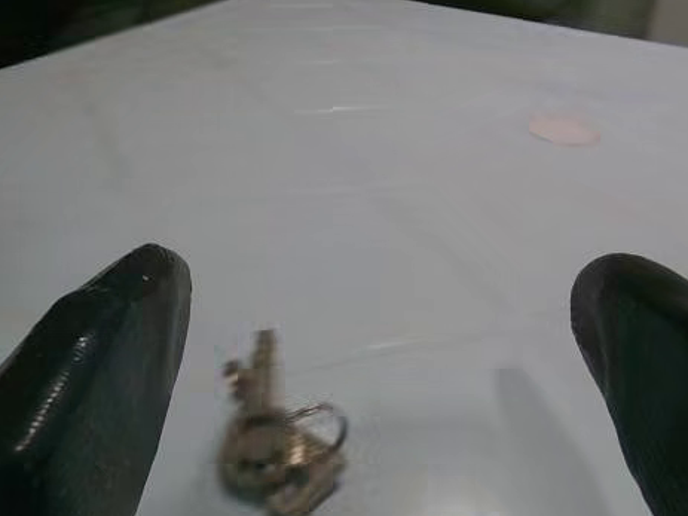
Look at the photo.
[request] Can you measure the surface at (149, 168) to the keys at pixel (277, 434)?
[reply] 18.7 cm
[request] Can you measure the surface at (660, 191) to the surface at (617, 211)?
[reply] 4.6 cm
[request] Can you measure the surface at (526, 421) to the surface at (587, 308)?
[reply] 9.4 cm
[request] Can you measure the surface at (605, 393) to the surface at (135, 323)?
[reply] 7.1 cm
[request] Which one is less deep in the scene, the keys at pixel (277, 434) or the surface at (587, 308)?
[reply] The surface at (587, 308) is closer to the camera.
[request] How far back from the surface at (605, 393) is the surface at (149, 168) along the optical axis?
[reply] The surface at (149, 168) is farther by 20.9 cm.
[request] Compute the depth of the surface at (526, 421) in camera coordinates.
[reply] 18.4 cm from the camera.
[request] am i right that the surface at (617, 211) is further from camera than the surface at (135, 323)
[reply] Yes
